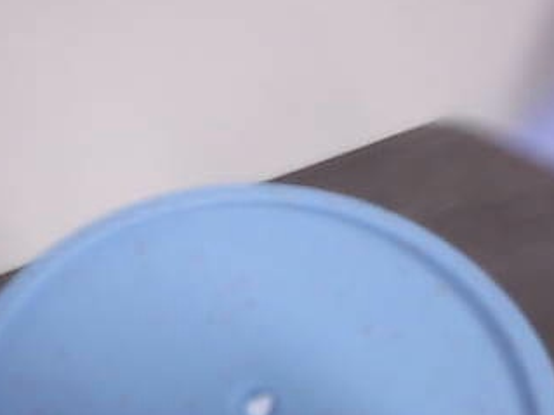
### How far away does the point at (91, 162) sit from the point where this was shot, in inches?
32.0 in.

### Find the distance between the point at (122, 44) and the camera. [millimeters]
777 mm.

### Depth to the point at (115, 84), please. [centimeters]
79.0 cm.

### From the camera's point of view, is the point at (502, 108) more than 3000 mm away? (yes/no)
No.

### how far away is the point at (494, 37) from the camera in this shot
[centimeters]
109.6 cm.

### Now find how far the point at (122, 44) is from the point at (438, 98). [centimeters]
47.9 cm.

